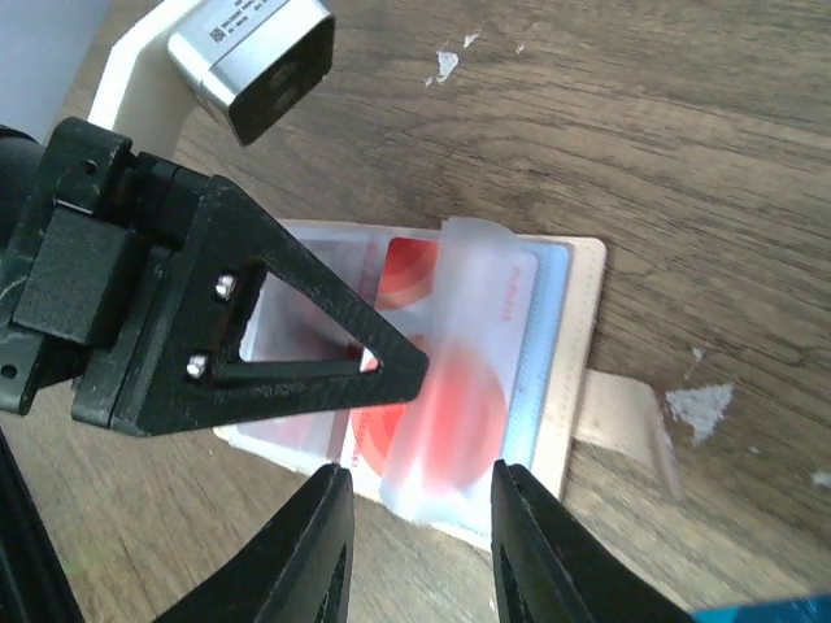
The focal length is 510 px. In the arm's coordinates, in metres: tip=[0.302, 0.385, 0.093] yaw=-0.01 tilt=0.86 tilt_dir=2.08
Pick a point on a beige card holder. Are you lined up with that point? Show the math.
Beige card holder: at (601, 409)
Spot straight below the gripper: (542, 479)
Error right in the image ~ 0.020 m
Error up in the image ~ 0.020 m
Image right, in the arm's axes = (cos(yaw), sin(yaw)) = (cos(-0.01), sin(-0.01)) = (1.000, -0.010)
Image up, in the arm's axes = (-sin(yaw), cos(yaw)) = (0.010, 1.000)
Move = error right * image right + error up * image up = 0.020 * (1.000, -0.010) + 0.020 * (0.010, 1.000) = (0.020, 0.020) m
Goal = tip + move = (0.302, 0.385) + (0.020, 0.020) = (0.322, 0.405) m
Distance to move = sqrt(0.020**2 + 0.020**2) = 0.028 m
Lined up (within 0.02 m)? 0.028 >= 0.02, so no
